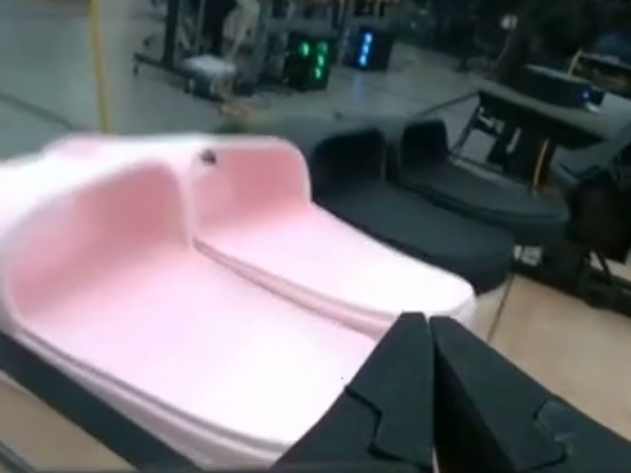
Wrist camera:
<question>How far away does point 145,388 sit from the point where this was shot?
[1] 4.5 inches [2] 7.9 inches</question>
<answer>[2] 7.9 inches</answer>
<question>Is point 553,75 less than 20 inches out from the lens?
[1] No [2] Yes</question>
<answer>[1] No</answer>
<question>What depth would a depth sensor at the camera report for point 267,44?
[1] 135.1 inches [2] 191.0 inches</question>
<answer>[2] 191.0 inches</answer>
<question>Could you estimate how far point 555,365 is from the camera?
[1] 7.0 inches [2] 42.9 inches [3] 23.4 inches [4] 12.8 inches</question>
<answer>[3] 23.4 inches</answer>
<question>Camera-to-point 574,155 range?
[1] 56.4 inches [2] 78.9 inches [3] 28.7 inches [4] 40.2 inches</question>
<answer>[3] 28.7 inches</answer>
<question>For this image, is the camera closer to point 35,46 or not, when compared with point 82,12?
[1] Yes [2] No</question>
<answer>[1] Yes</answer>
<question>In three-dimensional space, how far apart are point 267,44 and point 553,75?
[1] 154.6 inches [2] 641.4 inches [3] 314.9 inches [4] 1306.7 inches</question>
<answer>[1] 154.6 inches</answer>
